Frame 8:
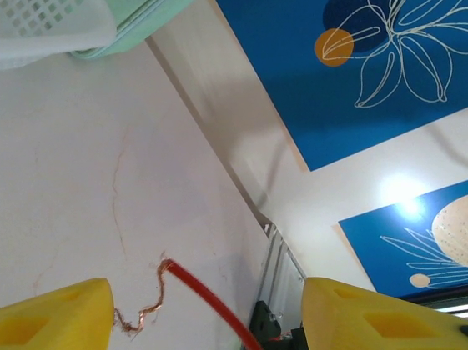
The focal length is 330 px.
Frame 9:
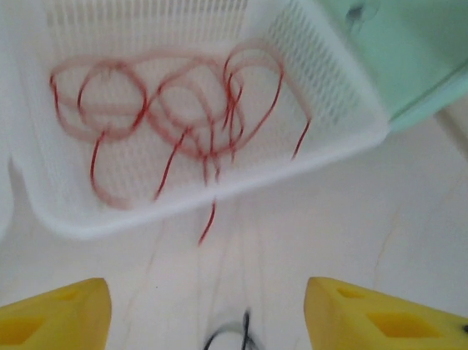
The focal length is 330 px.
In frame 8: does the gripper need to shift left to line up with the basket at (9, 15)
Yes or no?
yes

